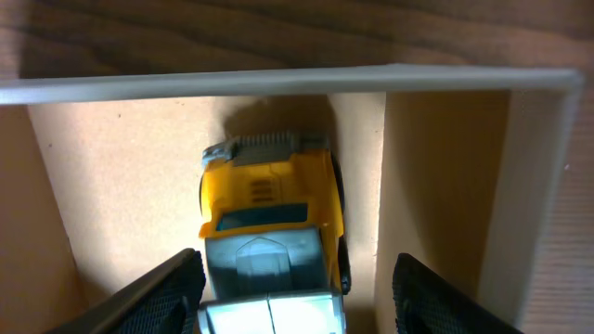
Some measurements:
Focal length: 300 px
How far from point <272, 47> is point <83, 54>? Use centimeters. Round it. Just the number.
9
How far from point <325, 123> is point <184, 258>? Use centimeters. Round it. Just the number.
9
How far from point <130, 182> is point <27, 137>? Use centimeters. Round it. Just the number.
5
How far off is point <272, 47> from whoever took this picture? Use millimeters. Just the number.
143
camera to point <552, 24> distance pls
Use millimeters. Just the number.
138
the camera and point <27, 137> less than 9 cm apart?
no
